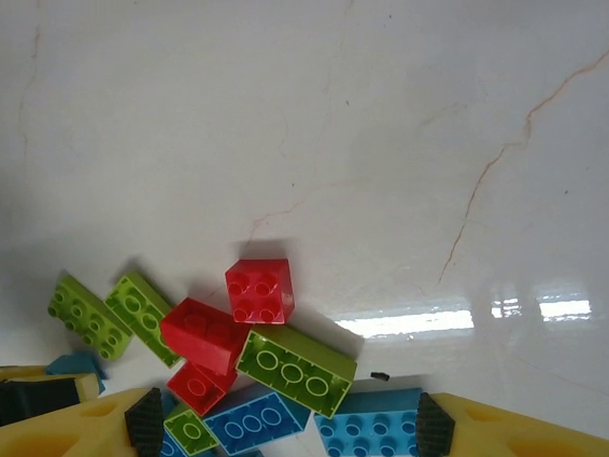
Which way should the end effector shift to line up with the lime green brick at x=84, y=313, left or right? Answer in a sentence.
Relative to the end effector, the lime green brick at x=84, y=313 falls on the left.
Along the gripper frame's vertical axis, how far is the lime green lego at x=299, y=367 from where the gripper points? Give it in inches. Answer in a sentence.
The up/down move of the end effector in its own frame that lines it up with the lime green lego at x=299, y=367 is 4 in down.
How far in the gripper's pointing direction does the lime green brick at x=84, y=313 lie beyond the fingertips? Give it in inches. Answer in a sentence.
The approach depth from the fingertips to the lime green brick at x=84, y=313 is about 7 in.
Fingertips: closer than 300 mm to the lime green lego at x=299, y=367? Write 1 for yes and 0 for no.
1
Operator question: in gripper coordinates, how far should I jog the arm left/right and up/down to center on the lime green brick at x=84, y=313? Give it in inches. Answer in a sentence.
To center the lime green brick at x=84, y=313 on the tool axis, the gripper moves 6 in to the left and 4 in down.
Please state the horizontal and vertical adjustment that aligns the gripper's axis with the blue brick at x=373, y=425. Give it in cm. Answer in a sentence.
The alignment correction needed for the blue brick at x=373, y=425 in the gripper frame is 5 cm to the right and 12 cm down.
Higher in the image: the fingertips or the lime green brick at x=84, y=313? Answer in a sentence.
In the image, the lime green brick at x=84, y=313 appears higher than the fingertips.
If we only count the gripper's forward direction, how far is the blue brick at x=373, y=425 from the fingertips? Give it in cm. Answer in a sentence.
Along the gripper's pointing direction, the blue brick at x=373, y=425 lies ahead of the fingertips by 10 cm.
